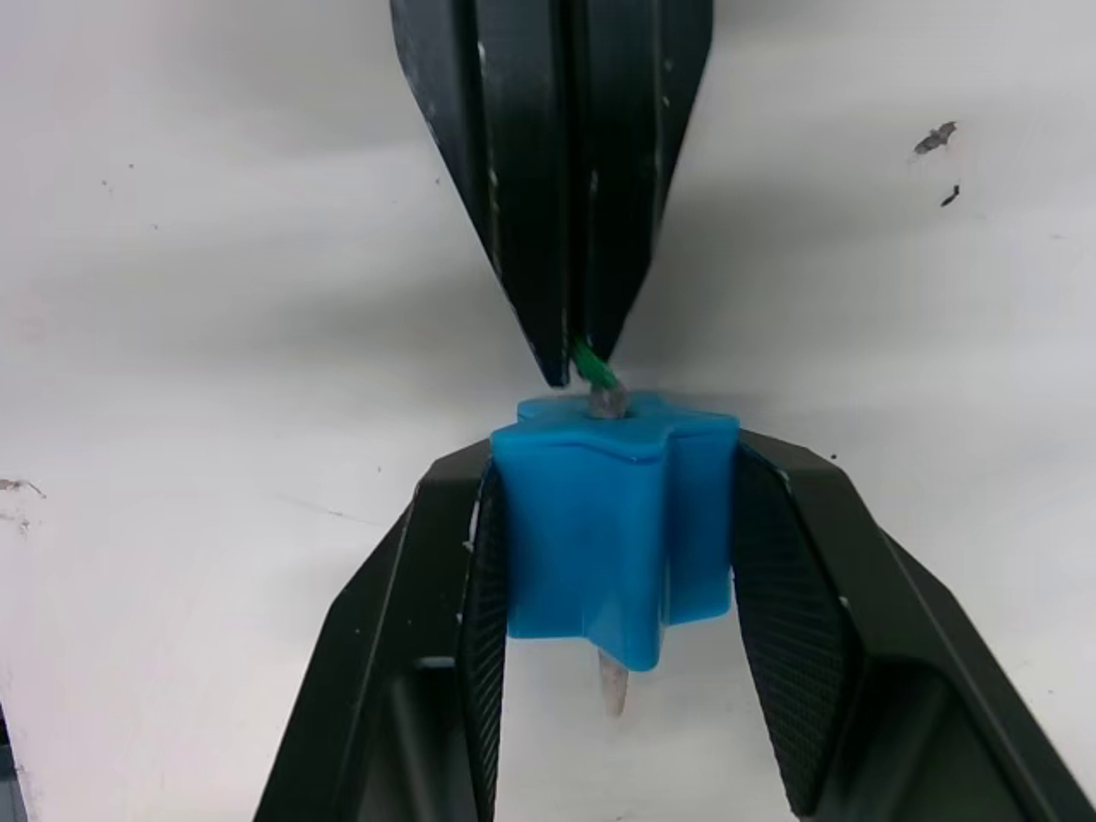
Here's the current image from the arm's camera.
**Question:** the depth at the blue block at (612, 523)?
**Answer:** about 79 mm

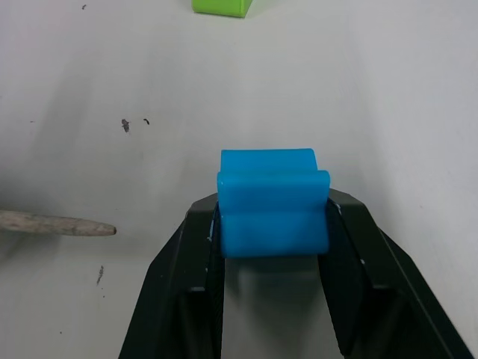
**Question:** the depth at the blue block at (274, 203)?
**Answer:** about 78 mm

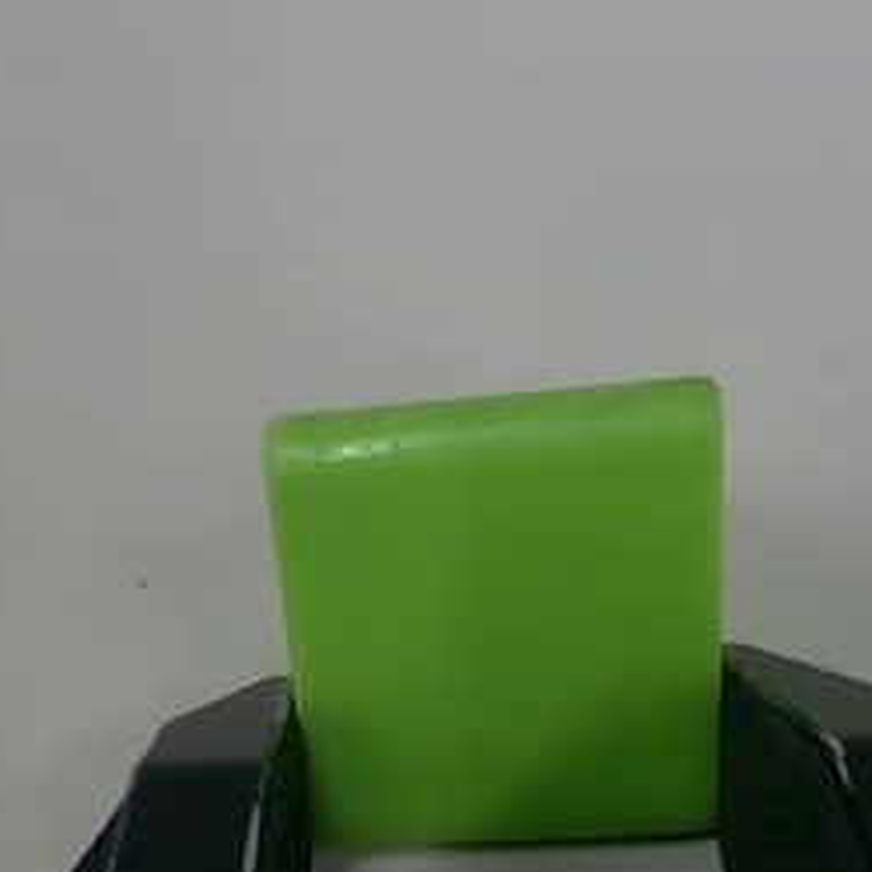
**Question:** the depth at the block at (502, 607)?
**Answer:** about 89 mm

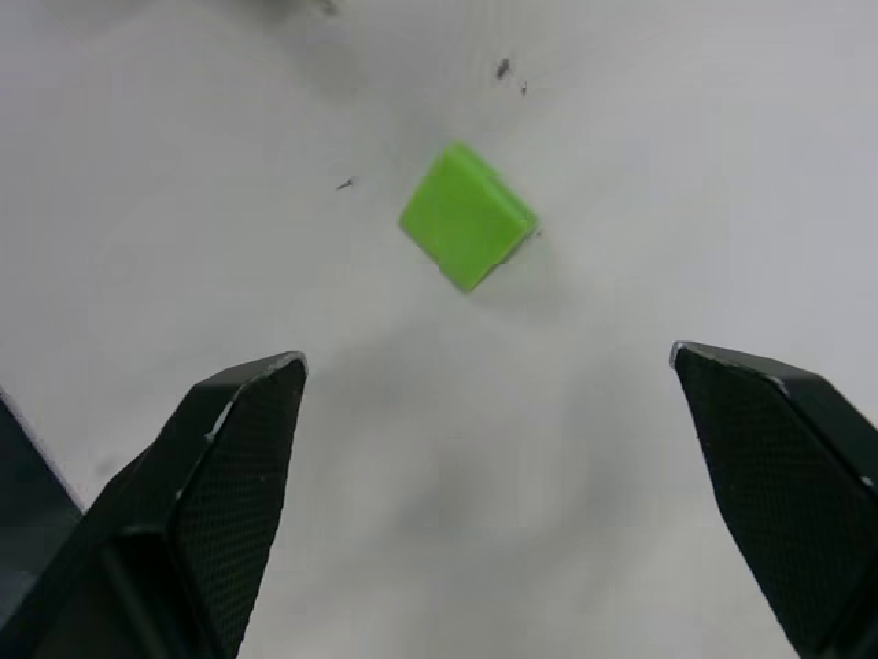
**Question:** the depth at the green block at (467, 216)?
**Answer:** about 143 mm

